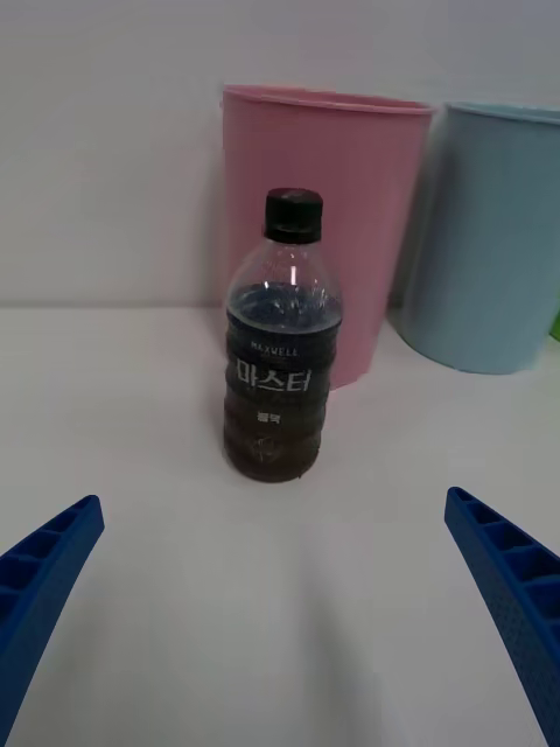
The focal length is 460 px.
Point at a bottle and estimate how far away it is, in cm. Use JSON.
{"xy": [285, 320], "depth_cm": 24.3}
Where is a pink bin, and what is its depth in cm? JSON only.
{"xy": [364, 165], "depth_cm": 30.3}
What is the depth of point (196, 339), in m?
0.48
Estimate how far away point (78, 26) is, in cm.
38.2
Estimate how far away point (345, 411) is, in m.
0.39
